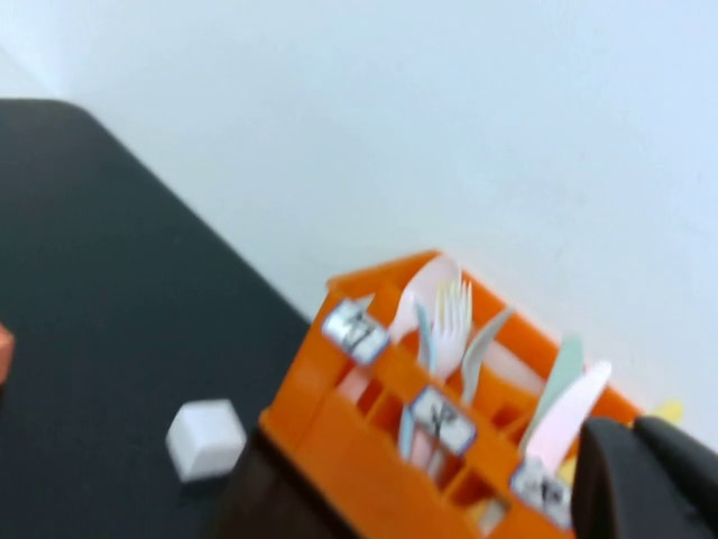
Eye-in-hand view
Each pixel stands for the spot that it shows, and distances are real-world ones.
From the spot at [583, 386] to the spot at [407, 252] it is 19cm.
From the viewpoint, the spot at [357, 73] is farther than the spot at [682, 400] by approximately 9cm.
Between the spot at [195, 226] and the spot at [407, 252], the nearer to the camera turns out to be the spot at [407, 252].
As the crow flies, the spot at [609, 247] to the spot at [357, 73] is 23cm.
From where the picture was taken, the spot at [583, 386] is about 39cm away.
